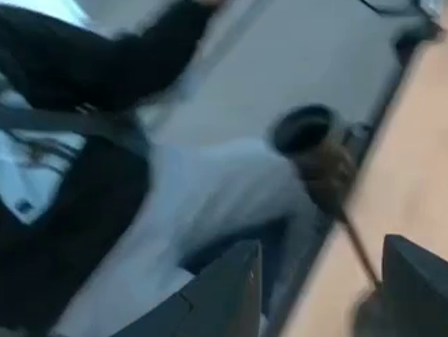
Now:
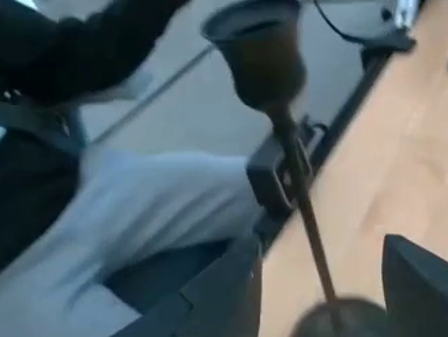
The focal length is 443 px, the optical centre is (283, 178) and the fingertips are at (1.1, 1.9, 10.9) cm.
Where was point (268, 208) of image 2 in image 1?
[320, 205]
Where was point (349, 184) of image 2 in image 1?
[389, 180]
